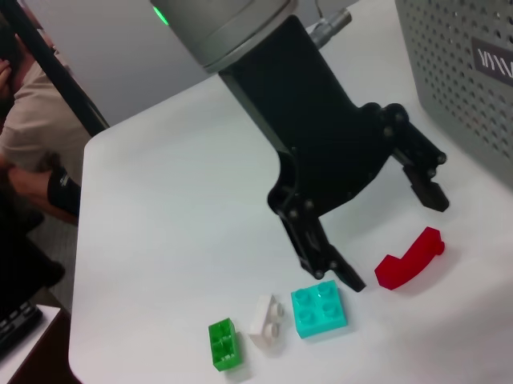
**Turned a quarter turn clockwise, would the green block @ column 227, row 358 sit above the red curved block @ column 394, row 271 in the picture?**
Yes

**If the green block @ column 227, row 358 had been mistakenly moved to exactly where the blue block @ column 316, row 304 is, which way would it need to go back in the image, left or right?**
Left

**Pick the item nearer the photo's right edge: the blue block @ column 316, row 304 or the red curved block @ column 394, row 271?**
The red curved block

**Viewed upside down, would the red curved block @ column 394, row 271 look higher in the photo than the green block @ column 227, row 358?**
No

